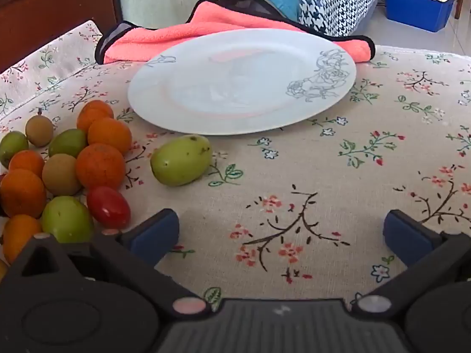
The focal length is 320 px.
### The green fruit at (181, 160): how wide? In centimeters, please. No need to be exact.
4 cm wide.

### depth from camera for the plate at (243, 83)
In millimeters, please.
I'd say 273 mm.

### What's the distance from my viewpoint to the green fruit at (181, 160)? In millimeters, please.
Close to 165 mm.

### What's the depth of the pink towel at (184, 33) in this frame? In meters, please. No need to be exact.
Maybe 0.35 m.

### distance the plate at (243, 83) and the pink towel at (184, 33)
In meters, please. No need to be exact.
Somewhere around 0.14 m.

